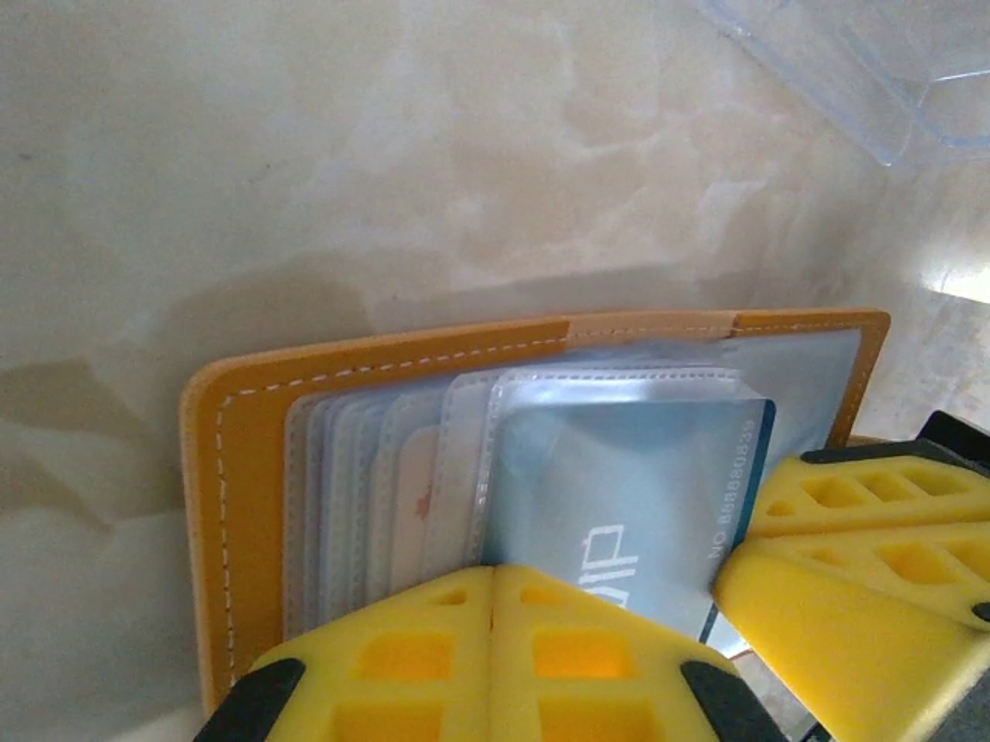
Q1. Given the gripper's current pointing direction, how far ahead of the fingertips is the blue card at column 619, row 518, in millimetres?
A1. 9 millimetres

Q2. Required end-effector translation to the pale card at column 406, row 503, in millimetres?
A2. 11 millimetres left, 23 millimetres up and 6 millimetres back

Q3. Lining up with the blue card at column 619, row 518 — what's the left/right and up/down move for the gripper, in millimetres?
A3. 21 millimetres right and 8 millimetres up

